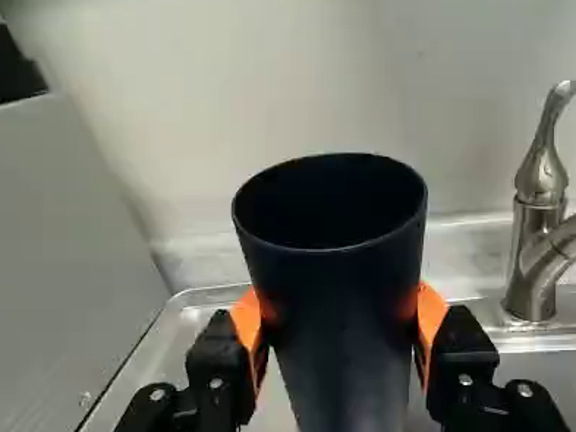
- From where this photo was taken, how far away is pixel (232, 397)? A rough figure will do. Tell me briefly.
- From where the picture was taken, pixel (232, 397) is about 12 centimetres away.
- What's the camera-distance offset of pixel (383, 126) beyond pixel (526, 296)? A rough figure will do. Tell me briefly.
- Along the optical axis, pixel (383, 126) is offset behind pixel (526, 296) by 8 centimetres.
- What depth would a depth sensor at the camera report for the metal tray at pixel (173, 356)? A rough figure will do. Tell me briefly.
- Measured from the camera, the metal tray at pixel (173, 356) is 48 centimetres away.
- How far away does pixel (487, 69) sit from the point where this was shot? A rough figure will do. Tell me briefly.
- From the viewpoint of this photo, pixel (487, 69) is 38 centimetres away.
- Of pixel (440, 368) and pixel (115, 123), which sits deeper in the scene? Tell me briefly.
- Of pixel (440, 368) and pixel (115, 123), the more distant from the viewpoint is pixel (115, 123).
- Range to pixel (329, 98)? A rough figure will do. Tell me briefly.
- Measured from the camera, pixel (329, 98) is 43 centimetres away.
- What's the 3D distance pixel (440, 368) to the metal tray at pixel (173, 356)? A rough figure will do. Tell me briefly.
- Taking depth into account, pixel (440, 368) and the metal tray at pixel (173, 356) are 44 centimetres apart.
- Find the real distance, not the image one, between pixel (232, 397) and pixel (526, 296). A rough figure will do. Tell me briefly.
- distance from pixel (232, 397) to pixel (526, 296) is roughly 37 centimetres
